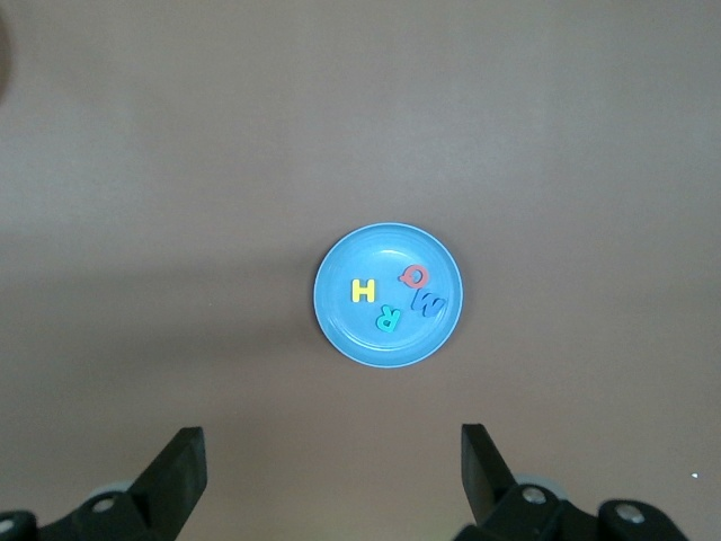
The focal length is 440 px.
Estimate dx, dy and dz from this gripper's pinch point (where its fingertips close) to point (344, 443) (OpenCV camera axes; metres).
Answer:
(-0.017, 0.191, 0.474)

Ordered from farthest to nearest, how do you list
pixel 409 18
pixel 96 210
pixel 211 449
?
pixel 211 449
pixel 96 210
pixel 409 18

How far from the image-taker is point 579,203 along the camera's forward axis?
583 millimetres

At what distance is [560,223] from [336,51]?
0.372 meters

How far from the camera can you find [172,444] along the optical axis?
0.135 m

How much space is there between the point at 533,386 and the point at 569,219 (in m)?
0.241

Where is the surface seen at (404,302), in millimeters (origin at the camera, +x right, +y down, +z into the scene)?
(57, 41, 598)

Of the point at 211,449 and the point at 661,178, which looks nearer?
the point at 661,178

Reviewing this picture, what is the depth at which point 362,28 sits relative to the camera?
1.790 ft

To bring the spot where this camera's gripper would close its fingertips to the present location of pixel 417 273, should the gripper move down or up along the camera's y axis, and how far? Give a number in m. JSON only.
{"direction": "up", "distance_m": 0.058}

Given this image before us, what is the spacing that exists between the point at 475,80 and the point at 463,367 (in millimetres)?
387

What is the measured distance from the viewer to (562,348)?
616 mm

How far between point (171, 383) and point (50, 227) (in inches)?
10.58

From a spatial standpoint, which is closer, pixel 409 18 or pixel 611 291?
pixel 409 18

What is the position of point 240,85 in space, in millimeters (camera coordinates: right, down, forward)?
(-157, -240, 556)

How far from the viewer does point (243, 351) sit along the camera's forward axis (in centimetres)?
61.3

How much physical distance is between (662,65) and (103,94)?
2.366ft

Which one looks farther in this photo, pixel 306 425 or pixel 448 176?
pixel 306 425

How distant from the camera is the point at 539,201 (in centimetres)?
58.3

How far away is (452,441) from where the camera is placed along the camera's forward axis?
0.638 m

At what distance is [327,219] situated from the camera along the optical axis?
0.584 metres

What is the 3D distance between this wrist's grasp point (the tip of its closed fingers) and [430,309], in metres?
0.444

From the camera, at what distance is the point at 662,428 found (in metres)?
0.637

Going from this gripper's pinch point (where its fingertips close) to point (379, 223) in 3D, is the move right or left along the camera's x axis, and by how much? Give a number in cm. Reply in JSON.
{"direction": "right", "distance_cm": 3.1}

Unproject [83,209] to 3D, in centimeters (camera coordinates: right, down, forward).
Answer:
(-37.4, -8.5, 57.9)

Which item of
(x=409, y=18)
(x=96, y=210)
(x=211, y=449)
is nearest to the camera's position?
(x=409, y=18)

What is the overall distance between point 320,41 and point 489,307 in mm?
415
